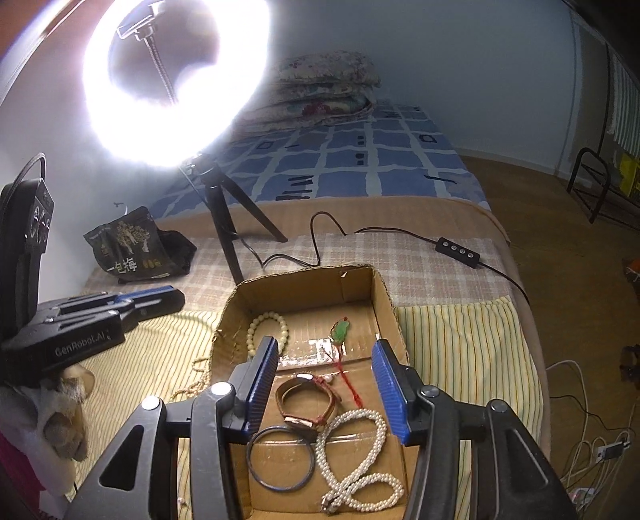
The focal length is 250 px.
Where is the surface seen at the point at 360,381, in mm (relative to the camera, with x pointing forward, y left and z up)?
(237, -40, -107)

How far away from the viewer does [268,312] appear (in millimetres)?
303

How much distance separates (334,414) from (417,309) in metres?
0.155

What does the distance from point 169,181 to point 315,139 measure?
580mm

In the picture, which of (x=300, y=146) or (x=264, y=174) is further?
(x=300, y=146)

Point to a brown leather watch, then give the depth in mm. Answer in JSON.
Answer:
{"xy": [305, 402], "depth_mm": 231}

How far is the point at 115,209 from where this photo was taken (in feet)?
1.161

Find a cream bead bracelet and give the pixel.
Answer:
(267, 327)

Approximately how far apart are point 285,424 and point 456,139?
166.2 cm

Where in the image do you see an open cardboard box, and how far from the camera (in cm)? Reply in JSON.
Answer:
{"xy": [383, 296], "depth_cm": 24.1}

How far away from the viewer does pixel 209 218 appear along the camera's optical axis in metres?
0.501

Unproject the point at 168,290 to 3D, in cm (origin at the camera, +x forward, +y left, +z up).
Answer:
(16.2, 11.7, -1.0)

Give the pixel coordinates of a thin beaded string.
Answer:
(199, 387)

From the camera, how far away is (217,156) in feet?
2.790

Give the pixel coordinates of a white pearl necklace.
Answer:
(355, 456)

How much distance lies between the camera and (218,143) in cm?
95.2

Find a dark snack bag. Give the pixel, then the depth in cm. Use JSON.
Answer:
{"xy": [132, 248], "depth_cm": 35.5}

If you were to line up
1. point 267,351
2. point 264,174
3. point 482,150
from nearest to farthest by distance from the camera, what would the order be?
1. point 267,351
2. point 264,174
3. point 482,150

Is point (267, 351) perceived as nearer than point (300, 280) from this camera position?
Yes

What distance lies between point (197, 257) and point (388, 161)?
52.2 centimetres

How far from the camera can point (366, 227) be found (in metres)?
0.397

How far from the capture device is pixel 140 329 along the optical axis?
327 mm

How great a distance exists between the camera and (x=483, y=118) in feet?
3.369
